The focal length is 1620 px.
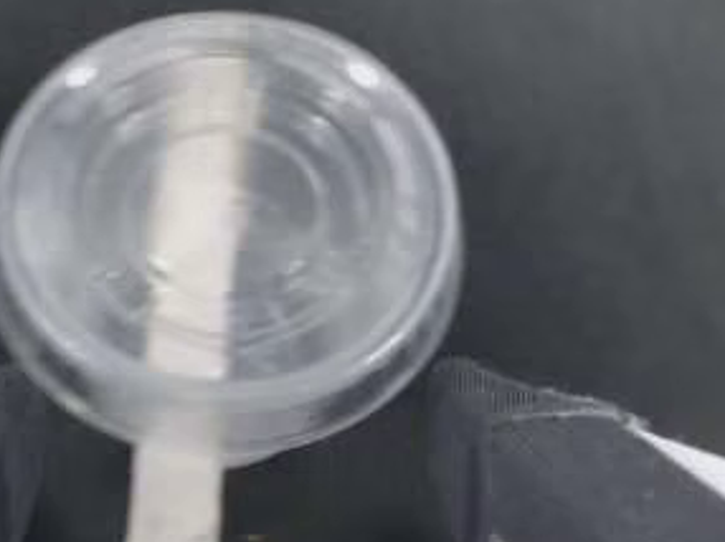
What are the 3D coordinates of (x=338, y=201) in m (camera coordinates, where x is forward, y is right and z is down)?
(0.154, -0.002, -0.007)

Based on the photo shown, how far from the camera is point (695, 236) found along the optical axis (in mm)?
194

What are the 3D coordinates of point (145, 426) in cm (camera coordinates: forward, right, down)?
(14.5, -2.0, 1.4)

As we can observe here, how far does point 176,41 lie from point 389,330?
3.5 centimetres

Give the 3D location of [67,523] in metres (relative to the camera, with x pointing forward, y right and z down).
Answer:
(0.167, -0.031, 0.026)

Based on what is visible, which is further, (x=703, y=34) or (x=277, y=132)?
(x=703, y=34)

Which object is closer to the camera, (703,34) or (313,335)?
(313,335)

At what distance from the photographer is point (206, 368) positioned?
144 millimetres

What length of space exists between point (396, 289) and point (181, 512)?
0.039 m

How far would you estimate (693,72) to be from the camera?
0.205 metres

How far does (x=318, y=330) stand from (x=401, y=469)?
3.3cm

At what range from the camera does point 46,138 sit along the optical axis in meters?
0.150

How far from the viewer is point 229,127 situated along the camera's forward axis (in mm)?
156

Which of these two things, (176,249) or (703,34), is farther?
(703,34)

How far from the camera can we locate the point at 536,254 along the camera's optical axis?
19.0 centimetres

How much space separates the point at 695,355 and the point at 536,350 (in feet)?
0.060

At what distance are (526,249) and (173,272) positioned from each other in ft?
0.181

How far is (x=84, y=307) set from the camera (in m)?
0.143

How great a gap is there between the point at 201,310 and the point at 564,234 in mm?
59

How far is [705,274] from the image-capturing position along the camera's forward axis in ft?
0.627

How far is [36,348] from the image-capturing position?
0.142 meters
